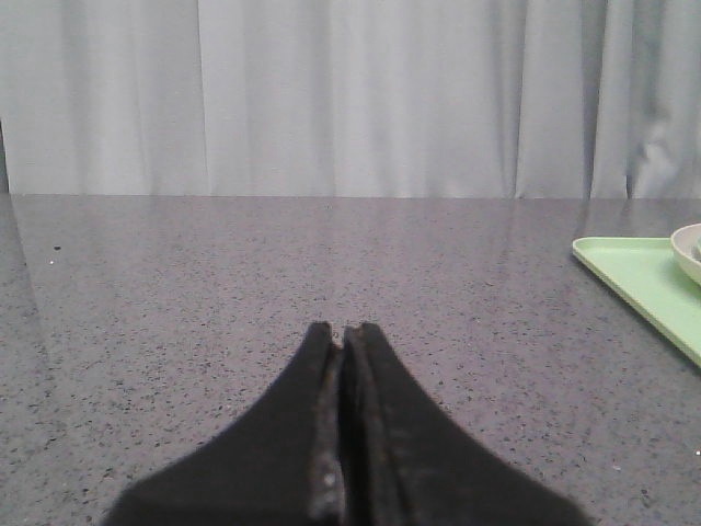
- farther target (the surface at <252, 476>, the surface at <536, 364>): the surface at <536, 364>
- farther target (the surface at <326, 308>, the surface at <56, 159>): the surface at <56, 159>
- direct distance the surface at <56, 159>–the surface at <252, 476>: 84.0 centimeters
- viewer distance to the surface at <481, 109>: 74.2 centimeters
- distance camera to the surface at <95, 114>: 75.8 centimeters
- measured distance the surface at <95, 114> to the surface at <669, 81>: 78.9 centimeters
